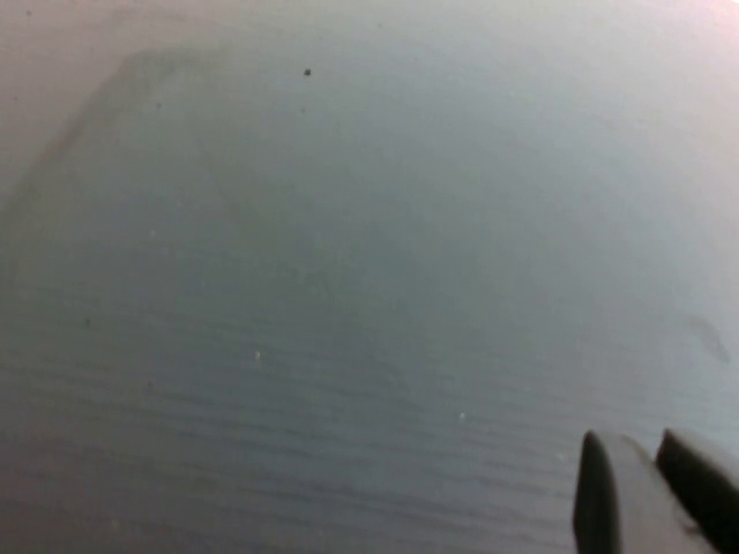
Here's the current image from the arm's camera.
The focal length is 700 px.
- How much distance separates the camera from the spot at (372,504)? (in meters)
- approx. 0.130 meters
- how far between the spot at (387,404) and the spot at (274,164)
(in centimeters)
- approx. 8.5 centimeters
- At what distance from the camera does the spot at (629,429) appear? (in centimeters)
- approx. 16.3 centimeters
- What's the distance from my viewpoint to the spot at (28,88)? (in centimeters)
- approx. 19.2 centimeters
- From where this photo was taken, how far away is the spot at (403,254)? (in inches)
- approx. 7.3 inches
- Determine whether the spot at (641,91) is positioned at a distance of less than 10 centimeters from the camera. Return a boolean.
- false
